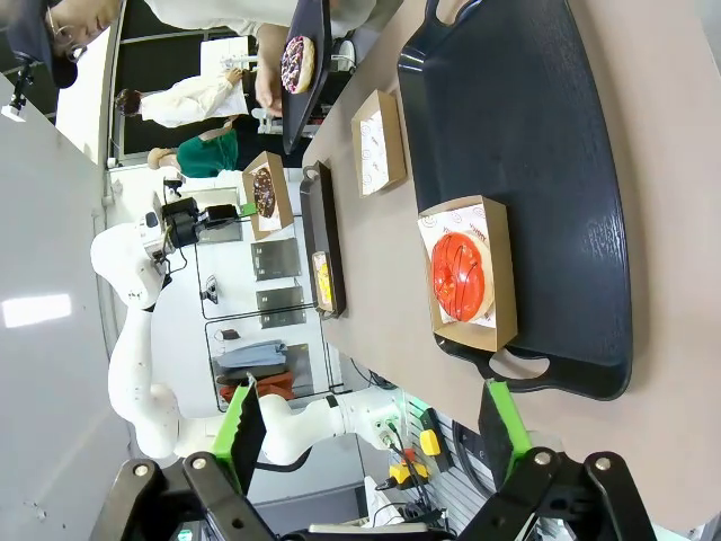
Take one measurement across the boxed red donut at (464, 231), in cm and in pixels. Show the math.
True size: about 14.7 cm
Opposite edges: (459, 199), (478, 347)
Size in the image = sqrt((478 - 459)^2 + (347 - 199)^2) = 149 px
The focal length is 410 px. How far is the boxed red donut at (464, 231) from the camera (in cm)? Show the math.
Distance = focal length * true size / size in the image = 410 * 14.7 / 149 = 40.4 cm
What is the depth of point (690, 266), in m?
0.199
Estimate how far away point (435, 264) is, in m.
0.436
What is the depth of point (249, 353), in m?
4.366
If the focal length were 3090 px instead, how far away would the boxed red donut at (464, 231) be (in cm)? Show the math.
Distance = focal length * true size / size in the image = 3090 * 14.7 / 149 = 304.9 cm
